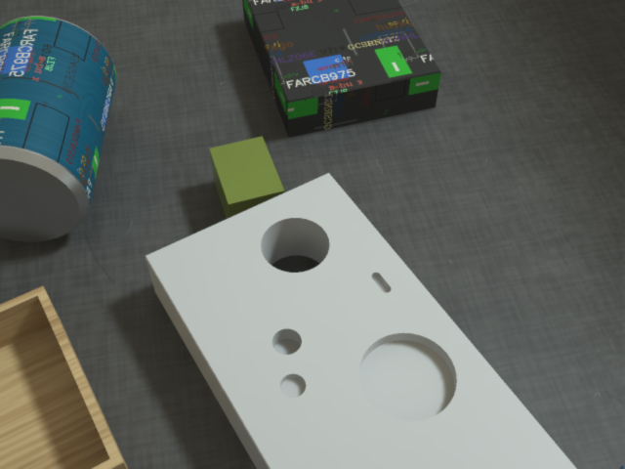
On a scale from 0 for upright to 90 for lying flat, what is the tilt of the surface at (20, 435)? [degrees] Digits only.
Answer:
90
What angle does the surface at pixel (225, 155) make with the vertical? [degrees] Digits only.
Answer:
90
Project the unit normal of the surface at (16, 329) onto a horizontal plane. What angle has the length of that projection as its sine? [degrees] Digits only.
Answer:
90
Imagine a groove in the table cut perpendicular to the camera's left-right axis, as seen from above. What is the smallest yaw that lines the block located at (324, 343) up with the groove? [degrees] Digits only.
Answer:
31
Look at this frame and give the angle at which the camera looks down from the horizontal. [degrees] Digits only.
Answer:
52
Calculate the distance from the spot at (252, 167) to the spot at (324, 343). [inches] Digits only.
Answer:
5
